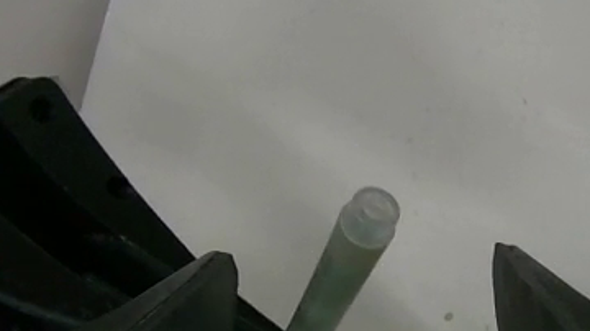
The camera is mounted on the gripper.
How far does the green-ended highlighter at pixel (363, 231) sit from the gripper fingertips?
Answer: Roughly 1.0 inches.
